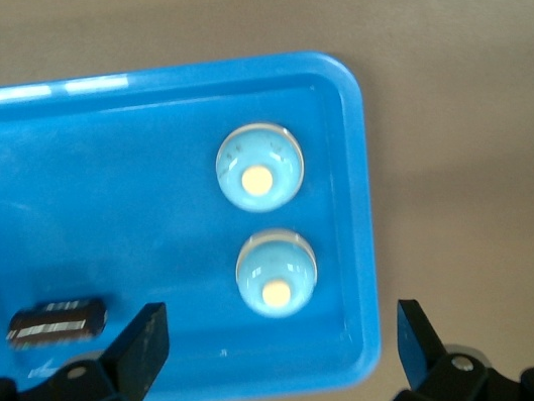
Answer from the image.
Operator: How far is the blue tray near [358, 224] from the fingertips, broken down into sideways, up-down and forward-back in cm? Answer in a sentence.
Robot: It needs 4.9 centimeters right, 0.4 centimeters up and 12.0 centimeters forward.
